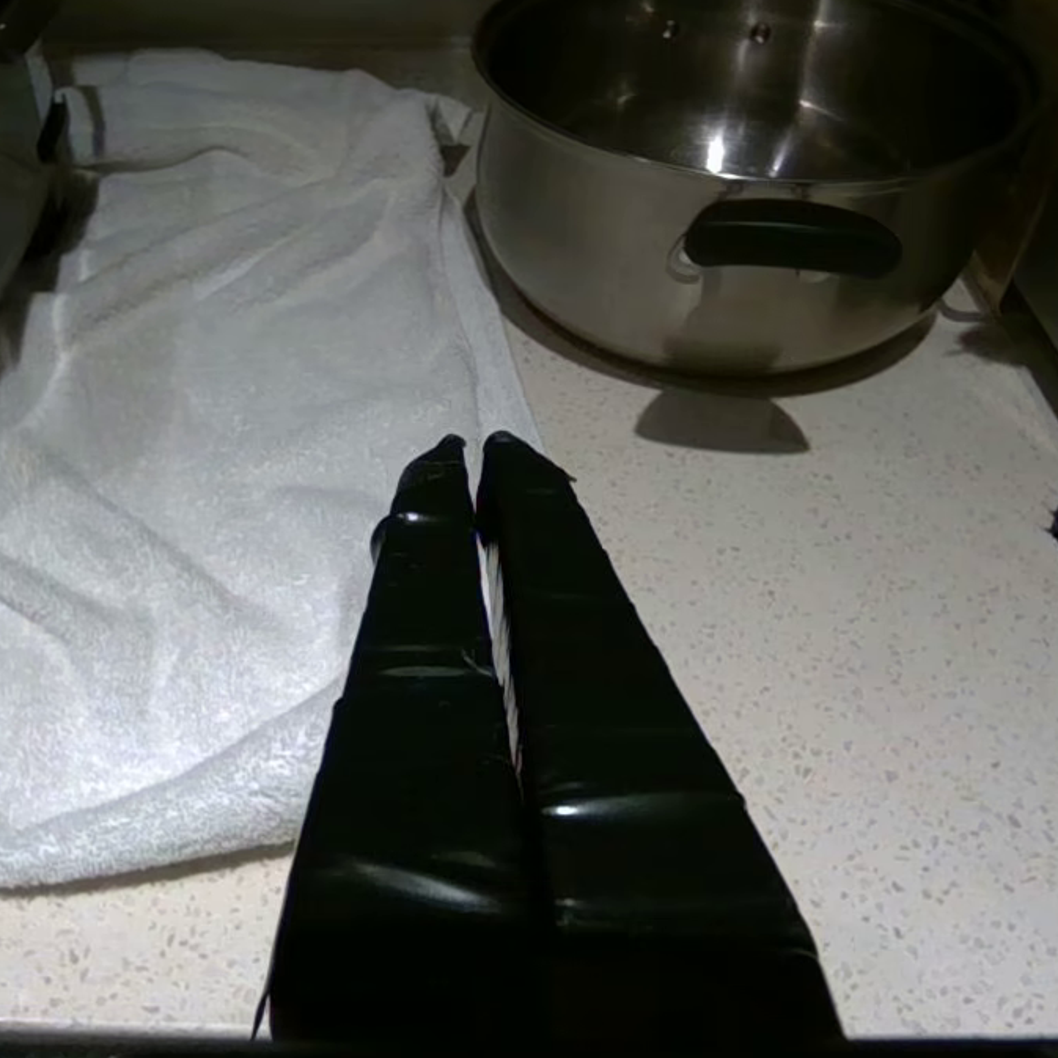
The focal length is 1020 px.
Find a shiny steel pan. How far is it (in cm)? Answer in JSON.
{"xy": [750, 150], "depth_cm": 55.3}
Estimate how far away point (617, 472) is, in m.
0.429
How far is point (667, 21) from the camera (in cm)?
54.7
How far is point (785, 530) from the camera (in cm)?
40.4
